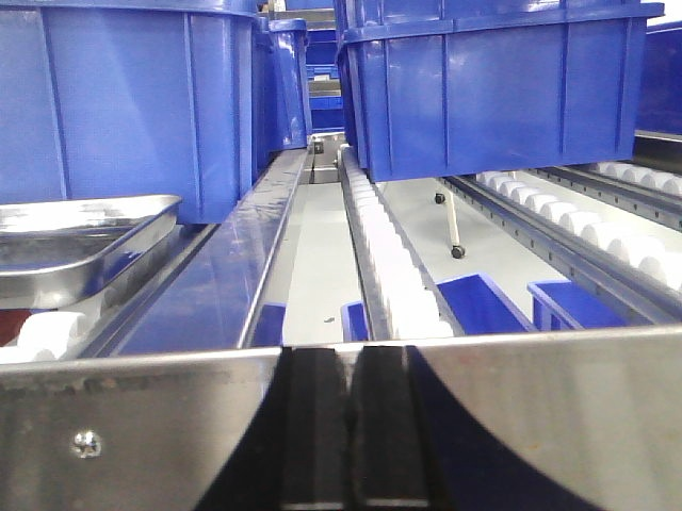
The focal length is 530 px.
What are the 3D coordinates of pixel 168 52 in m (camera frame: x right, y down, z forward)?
(-0.125, -0.137, 0.390)

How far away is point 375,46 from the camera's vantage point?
591 mm

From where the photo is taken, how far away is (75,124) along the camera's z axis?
1.324 ft

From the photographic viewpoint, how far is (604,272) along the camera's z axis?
0.364 metres

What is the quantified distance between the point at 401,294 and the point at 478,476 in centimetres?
20.4

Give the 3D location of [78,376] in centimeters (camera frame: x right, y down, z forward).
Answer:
(-7.5, 3.9, 15.3)

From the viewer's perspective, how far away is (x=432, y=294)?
10.58 inches

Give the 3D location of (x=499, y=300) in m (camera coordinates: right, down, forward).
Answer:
(0.314, 0.121, 1.040)

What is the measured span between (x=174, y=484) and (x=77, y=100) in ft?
1.097

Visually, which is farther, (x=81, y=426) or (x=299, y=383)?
(x=81, y=426)

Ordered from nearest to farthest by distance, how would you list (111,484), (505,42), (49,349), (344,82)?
(111,484) < (49,349) < (505,42) < (344,82)

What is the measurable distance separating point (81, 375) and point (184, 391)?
0.029 m

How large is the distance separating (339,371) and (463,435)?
0.030m

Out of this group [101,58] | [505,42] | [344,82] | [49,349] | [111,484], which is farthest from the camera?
[344,82]

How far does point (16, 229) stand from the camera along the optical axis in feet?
1.246

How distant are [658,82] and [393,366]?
0.870m

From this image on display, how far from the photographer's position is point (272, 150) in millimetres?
792

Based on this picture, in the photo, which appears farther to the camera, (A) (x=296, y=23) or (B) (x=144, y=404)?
(A) (x=296, y=23)

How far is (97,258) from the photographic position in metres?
0.278

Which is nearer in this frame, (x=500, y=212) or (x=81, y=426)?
(x=81, y=426)

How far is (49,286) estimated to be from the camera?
0.865 ft

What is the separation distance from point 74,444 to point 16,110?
1.086 feet

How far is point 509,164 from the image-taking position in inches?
24.00
